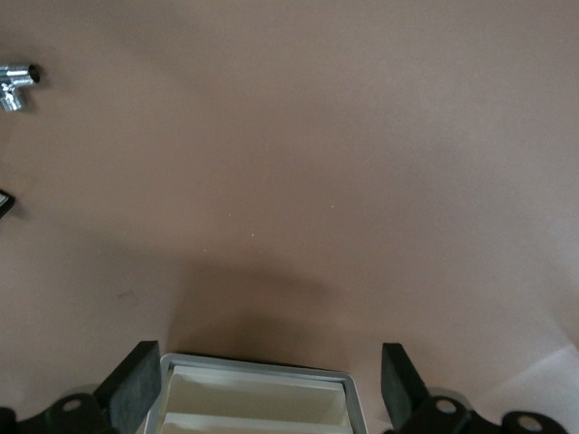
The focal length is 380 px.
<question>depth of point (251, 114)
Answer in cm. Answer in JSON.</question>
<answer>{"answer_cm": 35.6}</answer>
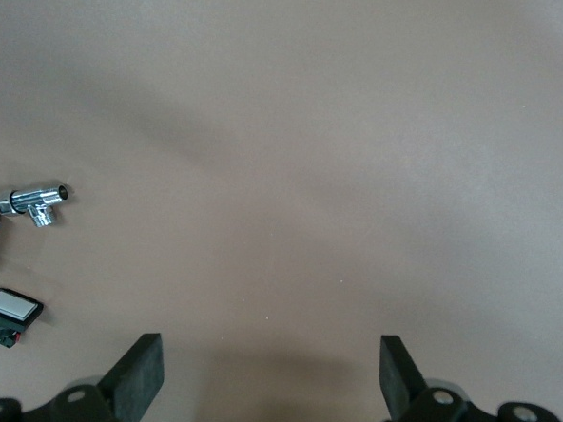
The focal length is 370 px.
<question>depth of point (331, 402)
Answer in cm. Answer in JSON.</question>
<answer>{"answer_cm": 46.9}</answer>
